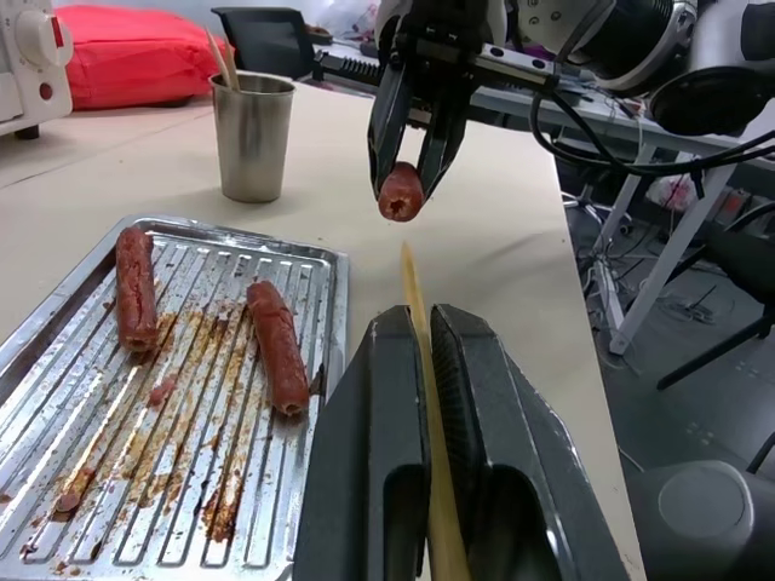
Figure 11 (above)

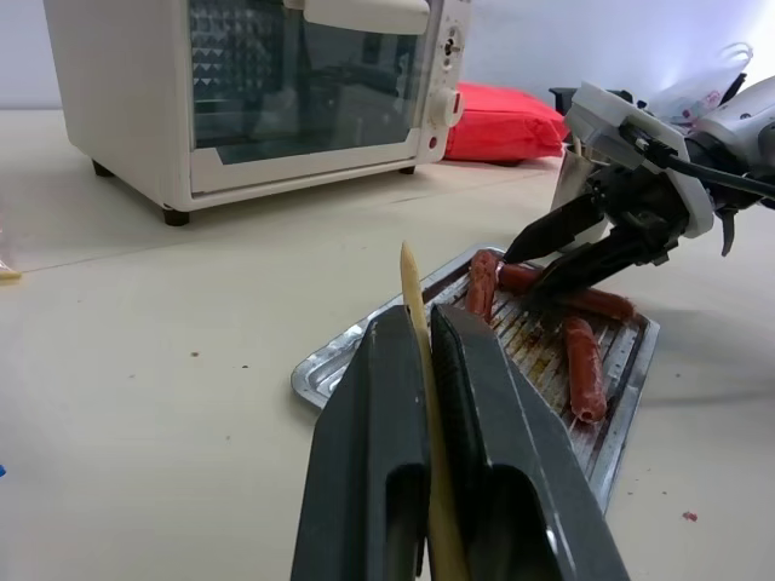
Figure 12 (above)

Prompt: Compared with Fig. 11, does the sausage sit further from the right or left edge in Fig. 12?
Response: left

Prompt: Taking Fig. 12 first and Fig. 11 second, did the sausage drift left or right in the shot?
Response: left

